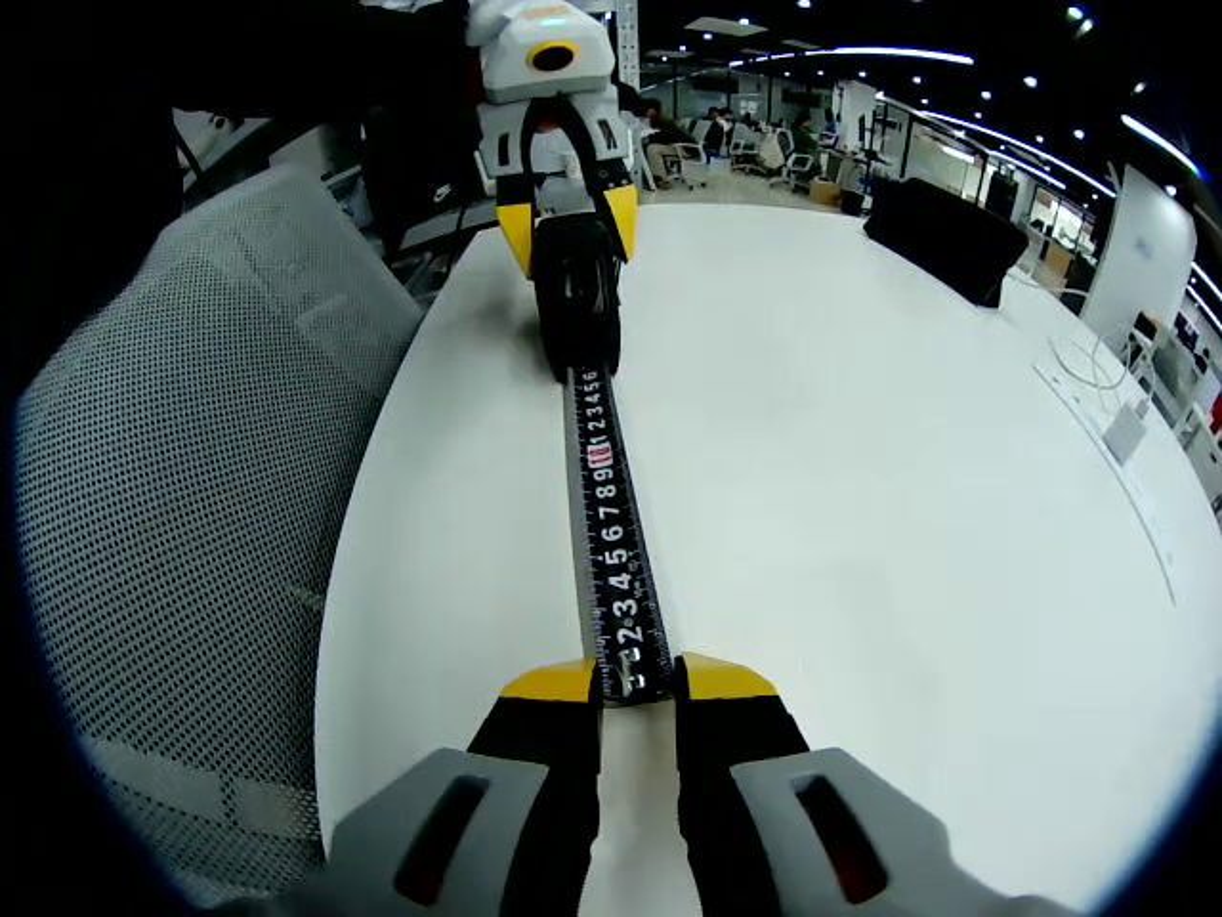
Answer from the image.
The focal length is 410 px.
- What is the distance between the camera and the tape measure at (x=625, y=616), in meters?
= 0.13
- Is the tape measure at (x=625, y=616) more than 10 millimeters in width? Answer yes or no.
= Yes
